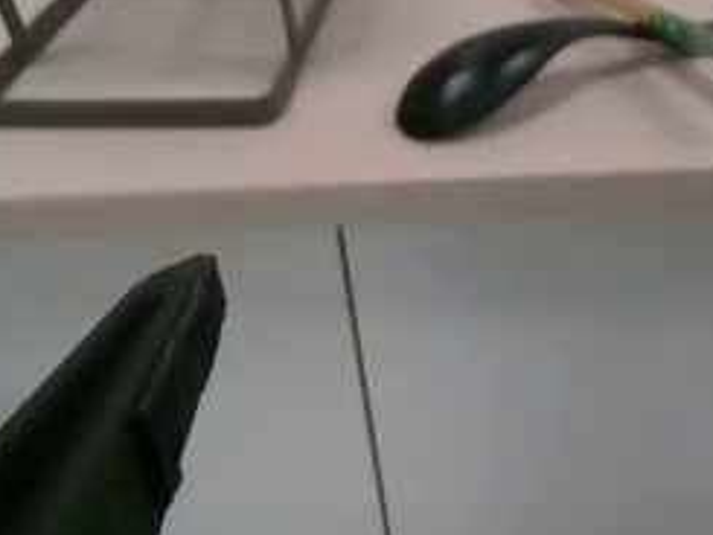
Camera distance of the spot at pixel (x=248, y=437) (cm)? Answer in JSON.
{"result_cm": 42.9}
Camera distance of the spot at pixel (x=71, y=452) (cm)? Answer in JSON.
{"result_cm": 10.1}
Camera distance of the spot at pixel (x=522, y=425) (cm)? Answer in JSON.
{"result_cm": 41.1}
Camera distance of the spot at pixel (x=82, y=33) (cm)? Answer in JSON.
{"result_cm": 44.6}
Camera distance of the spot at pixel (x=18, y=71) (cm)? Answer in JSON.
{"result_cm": 41.9}
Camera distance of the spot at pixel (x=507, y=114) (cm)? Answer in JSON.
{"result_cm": 35.5}
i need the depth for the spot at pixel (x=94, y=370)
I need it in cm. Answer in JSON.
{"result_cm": 11.0}
